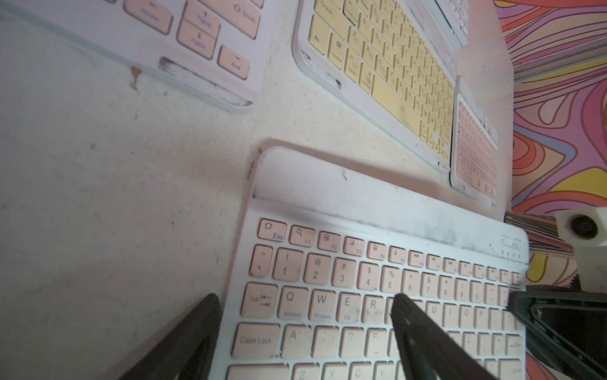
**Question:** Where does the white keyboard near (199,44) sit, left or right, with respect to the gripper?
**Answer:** Left.

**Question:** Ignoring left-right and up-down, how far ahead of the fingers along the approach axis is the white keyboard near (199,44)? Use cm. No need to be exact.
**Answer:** 4 cm.

